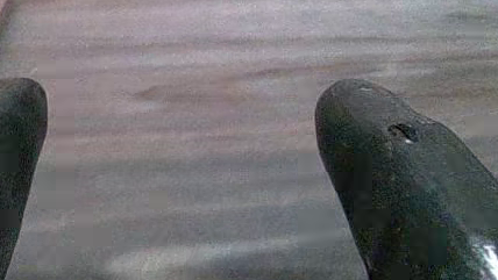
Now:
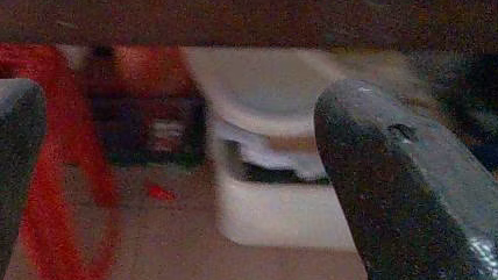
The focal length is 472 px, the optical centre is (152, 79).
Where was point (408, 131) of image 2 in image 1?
on the gripper
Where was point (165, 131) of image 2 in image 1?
hidden
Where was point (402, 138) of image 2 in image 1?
on the gripper
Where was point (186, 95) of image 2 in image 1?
hidden
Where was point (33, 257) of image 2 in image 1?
out of view
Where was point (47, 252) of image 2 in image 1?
out of view
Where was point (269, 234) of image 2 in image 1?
out of view
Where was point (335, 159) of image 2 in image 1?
on the gripper
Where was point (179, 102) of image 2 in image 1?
hidden
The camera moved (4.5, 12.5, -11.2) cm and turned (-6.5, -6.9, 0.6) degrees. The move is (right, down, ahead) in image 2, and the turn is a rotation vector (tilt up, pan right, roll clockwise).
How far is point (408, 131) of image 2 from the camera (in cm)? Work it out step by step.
Same point in image 1: it moves with the camera, so can't triangulate
Depth: about 7.5 cm
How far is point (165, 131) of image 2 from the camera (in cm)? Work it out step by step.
Same point in image 1: hidden, so can't triangulate
Depth: about 100.6 cm
